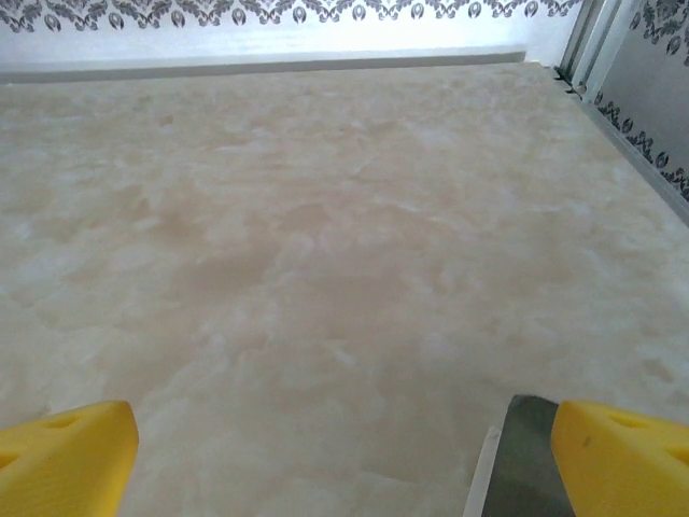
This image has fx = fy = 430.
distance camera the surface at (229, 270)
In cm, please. The depth is 25.4 cm.
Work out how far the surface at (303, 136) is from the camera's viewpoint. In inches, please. Roughly 13.9 in from the viewpoint.
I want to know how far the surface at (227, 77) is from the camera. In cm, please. The depth is 42.5 cm.
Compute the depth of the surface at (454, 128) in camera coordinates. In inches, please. Maybe 14.3 in.
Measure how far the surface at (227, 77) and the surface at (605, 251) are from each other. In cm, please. That's roughly 37.2 cm.
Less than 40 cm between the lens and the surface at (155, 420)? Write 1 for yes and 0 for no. 1
